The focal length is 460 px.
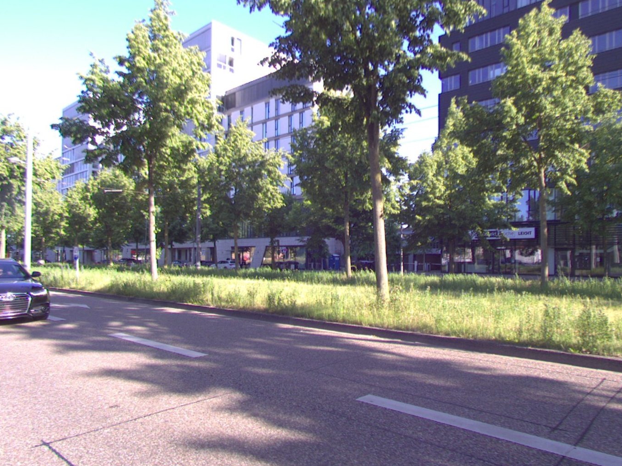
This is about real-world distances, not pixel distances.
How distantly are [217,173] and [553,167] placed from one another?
20978 millimetres

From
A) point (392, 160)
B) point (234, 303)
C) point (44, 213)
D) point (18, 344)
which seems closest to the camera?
point (18, 344)

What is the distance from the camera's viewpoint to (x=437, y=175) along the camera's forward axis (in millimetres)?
30757

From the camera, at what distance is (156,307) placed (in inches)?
536

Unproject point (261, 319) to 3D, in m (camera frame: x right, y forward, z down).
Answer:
(-1.11, 10.41, 1.92)

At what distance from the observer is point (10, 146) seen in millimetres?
32507

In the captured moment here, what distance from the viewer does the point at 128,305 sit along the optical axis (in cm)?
1490

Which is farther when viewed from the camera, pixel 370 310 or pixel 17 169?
pixel 17 169

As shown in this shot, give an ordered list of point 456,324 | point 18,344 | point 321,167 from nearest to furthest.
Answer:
1. point 456,324
2. point 18,344
3. point 321,167

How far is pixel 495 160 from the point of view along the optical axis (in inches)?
784

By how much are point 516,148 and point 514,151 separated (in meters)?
1.68

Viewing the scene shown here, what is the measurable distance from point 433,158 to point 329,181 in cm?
1281

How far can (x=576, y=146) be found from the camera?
1659 cm

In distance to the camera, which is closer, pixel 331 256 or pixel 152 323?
pixel 152 323

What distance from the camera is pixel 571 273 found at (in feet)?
129

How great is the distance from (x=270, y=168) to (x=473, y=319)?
80.4ft

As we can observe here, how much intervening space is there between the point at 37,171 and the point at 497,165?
1077 inches

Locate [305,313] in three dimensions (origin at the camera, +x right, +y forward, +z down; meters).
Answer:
(-0.12, 10.09, 1.75)

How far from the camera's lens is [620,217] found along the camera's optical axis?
85.5 feet

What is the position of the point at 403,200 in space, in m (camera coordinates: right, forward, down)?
(6.57, 31.81, -2.20)

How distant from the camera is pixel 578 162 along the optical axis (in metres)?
19.6

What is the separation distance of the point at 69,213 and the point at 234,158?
95.3ft

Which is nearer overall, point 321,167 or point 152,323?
point 152,323
